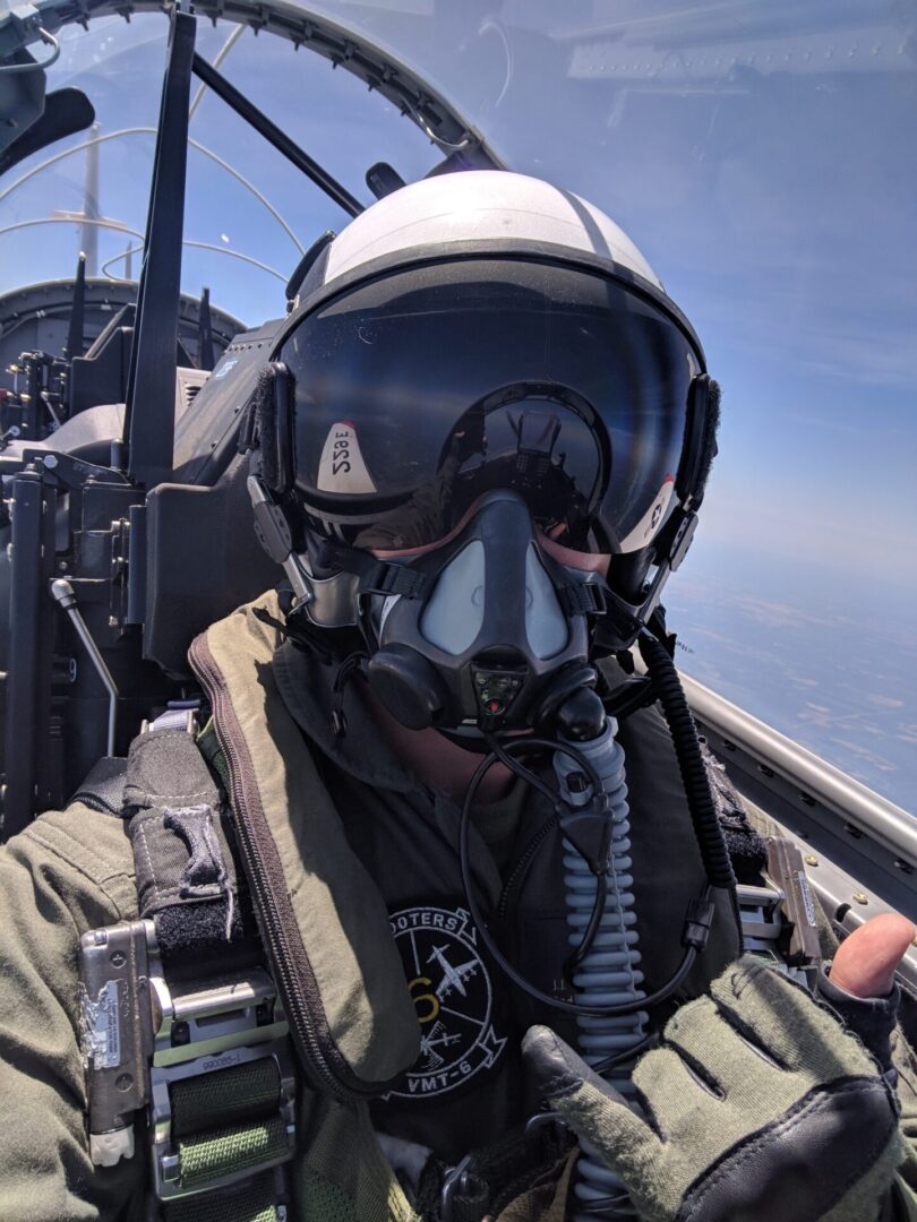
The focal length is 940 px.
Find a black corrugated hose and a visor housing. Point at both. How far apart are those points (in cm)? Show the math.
Black corrugated hose: pixel (690, 762), depth ~ 60.6 cm
Visor housing: pixel (490, 402), depth ~ 55.4 cm
Difference across the image ~ 25.7 cm
Depth difference = 60.6 - 55.4 = 5.2 cm
Distance = sqrt(difference across the image**2 + depth difference**2) = sqrt(25.7**2 + 5.2**2) = 26.2 cm
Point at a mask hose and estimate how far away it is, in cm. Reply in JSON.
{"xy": [601, 960], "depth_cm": 53.0}
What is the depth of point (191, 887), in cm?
49.0
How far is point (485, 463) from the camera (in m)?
0.557
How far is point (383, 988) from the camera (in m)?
0.491
